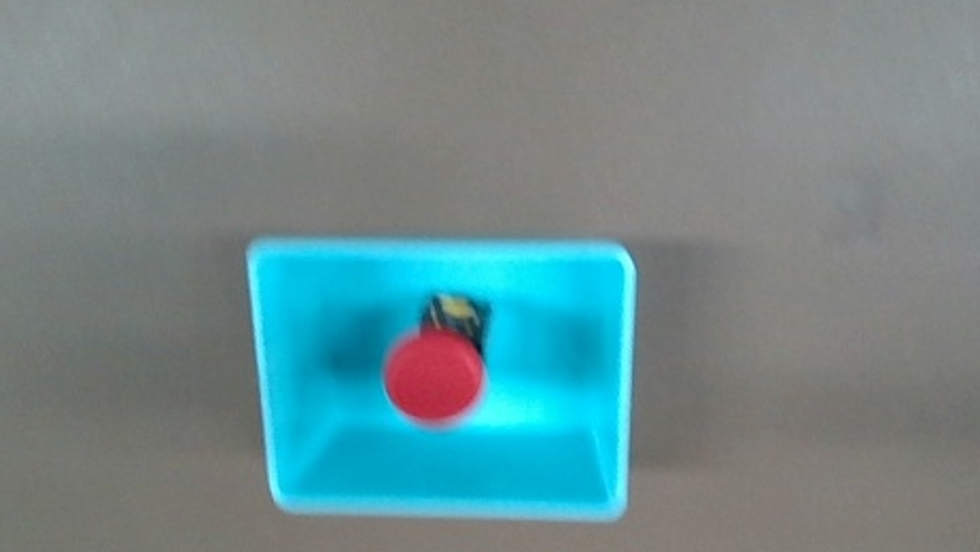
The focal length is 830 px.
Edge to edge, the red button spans 3.7 cm.
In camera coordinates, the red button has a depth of 30.4 cm.
